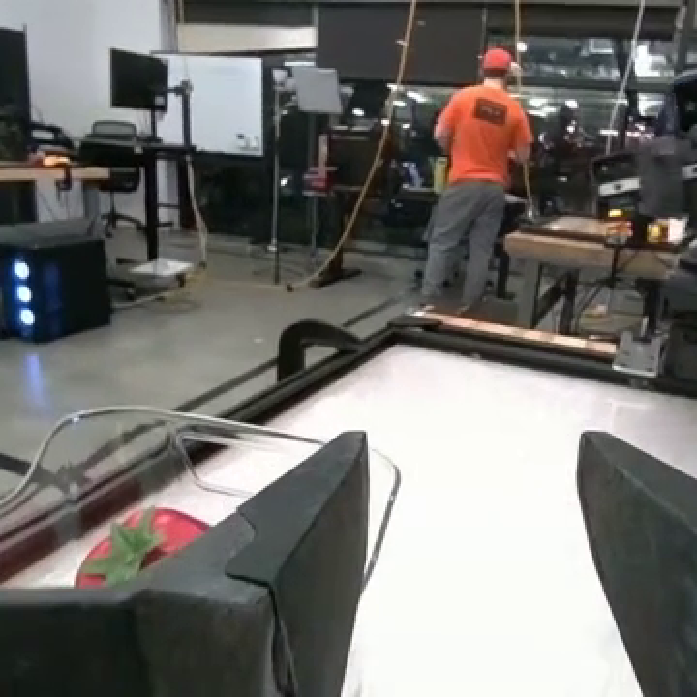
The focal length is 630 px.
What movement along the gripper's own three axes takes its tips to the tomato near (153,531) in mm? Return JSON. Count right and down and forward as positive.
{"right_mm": -134, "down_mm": 123, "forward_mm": 150}

